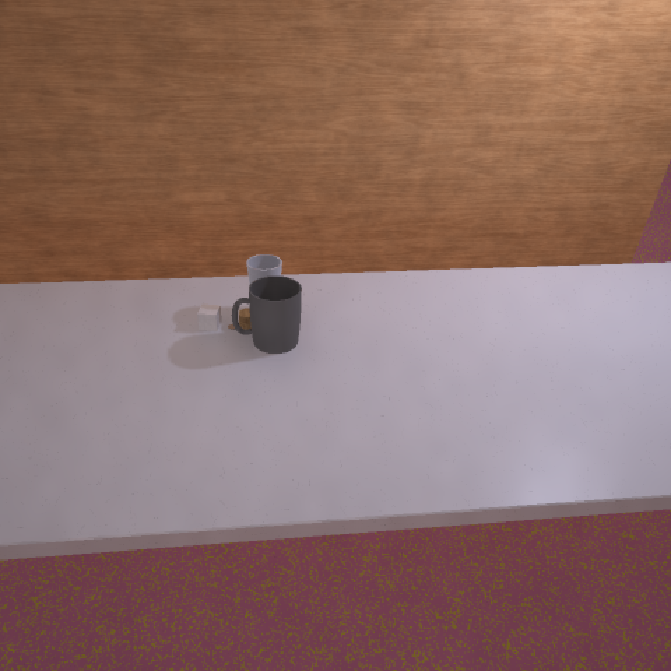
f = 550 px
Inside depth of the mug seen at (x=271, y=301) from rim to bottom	10 centimeters
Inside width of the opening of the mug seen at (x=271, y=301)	9 centimeters
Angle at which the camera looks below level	33°
